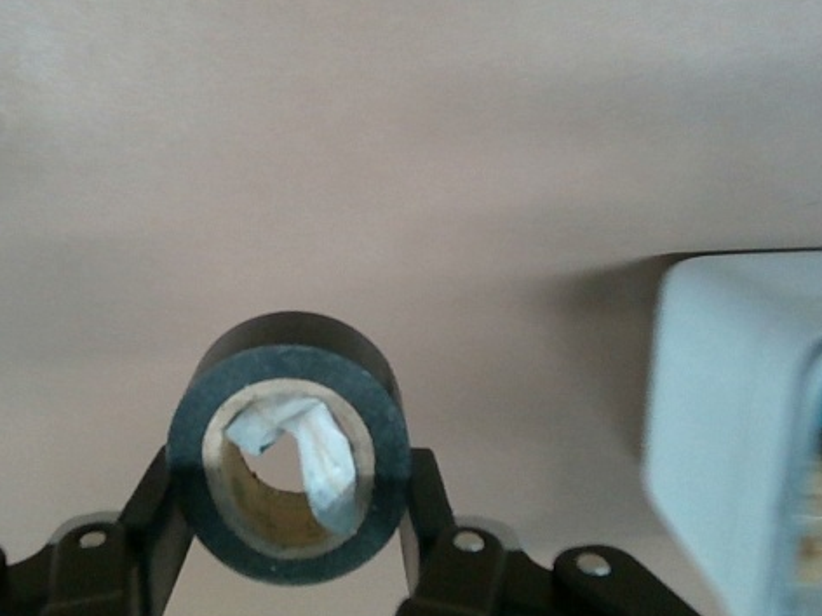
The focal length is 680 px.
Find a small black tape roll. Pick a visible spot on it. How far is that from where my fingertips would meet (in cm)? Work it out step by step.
Where the fingertips would meet: at (295, 511), depth ≈ 16.4 cm
Small black tape roll: at (260, 528), depth ≈ 14.6 cm
Forward = object depth - fingertip depth = 14.6 - 16.4 = -1.8 cm
Right of the fingertips ≈ -0.7 cm
Down from the fingertips ≈ -0.3 cm
Distance = sqrt(forward^2 + right^2 + down^2) = sqrt((-1.8)^2 + (-0.7)^2 + (-0.3)^2) = 2.0 cm
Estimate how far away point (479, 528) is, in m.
0.120
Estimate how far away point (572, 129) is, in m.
0.322
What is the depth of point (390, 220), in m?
0.334
